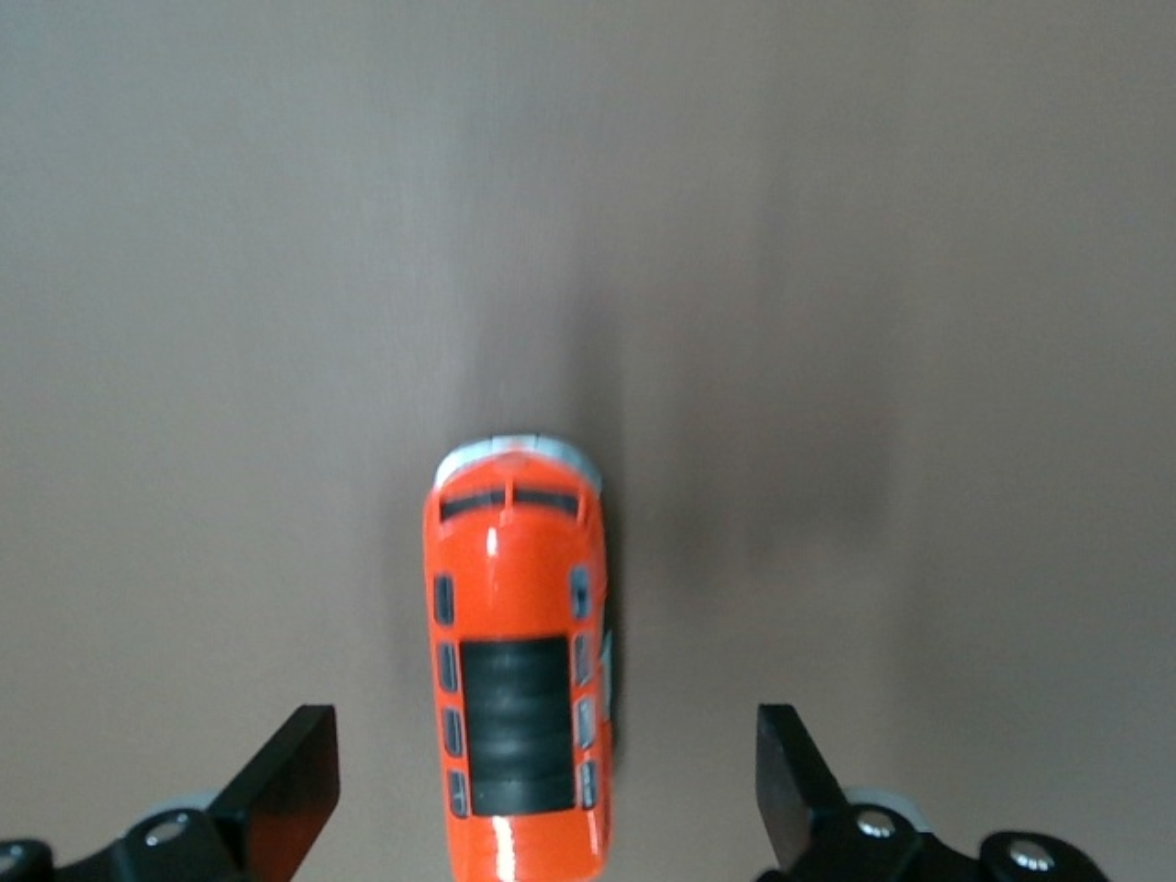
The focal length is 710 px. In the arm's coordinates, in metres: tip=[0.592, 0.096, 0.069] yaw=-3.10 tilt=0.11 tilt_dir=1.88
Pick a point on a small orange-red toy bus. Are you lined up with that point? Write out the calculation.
Small orange-red toy bus: at (519, 662)
Spot straight below the gripper: (552, 654)
Offset right in the picture ≈ -0.009 m
Offset up in the picture ≈ -0.002 m
Picture right, in the arm's axes = (cos(yaw), sin(yaw)) = (cos(-3.10), sin(-3.10)) = (-0.999, -0.042)
Picture up, in the arm's axes = (-sin(yaw), cos(yaw)) = (0.042, -0.999)
Move = offset right · picture right + offset up · picture up = -0.009 · (-0.999, -0.042) + (-0.002) · (0.042, -0.999) = (0.009, 0.002) m
Target = tip + move = (0.592, 0.096) + (0.009, 0.002) = (0.601, 0.098) m
Length of the move = √(0.009² + 0.002²) = 0.009 m
Lined up (within 0.02 m)? 0.009 < 0.02, so yes
